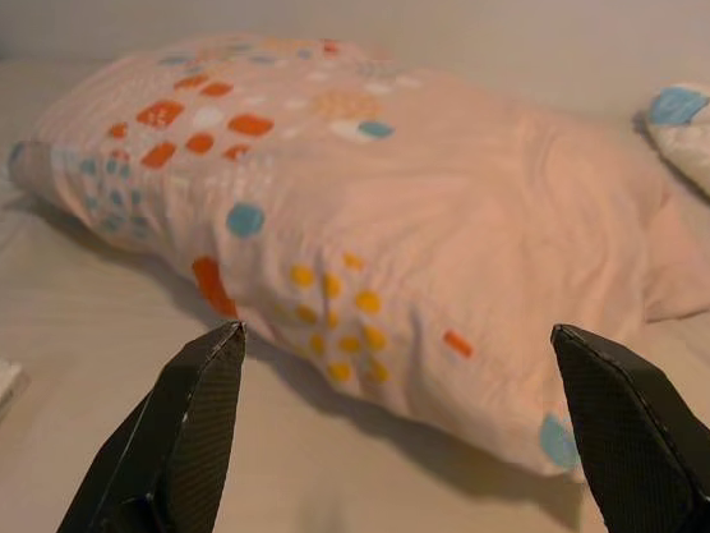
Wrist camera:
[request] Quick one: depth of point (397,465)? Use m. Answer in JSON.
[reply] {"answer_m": 0.357}
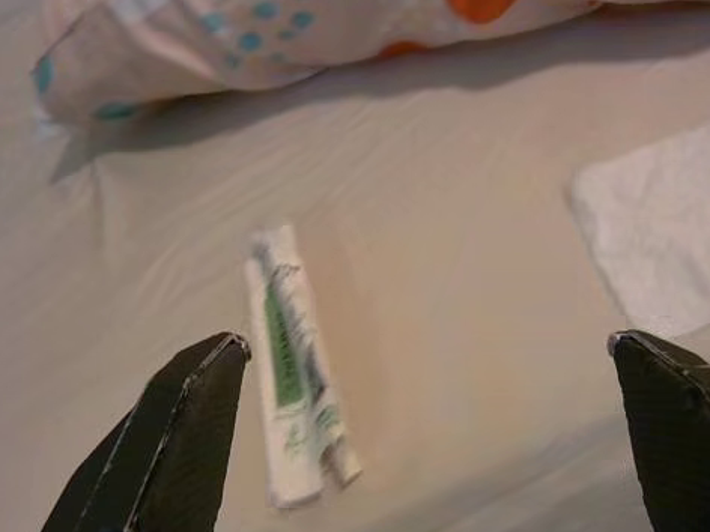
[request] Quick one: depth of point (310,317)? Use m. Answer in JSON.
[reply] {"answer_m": 0.299}
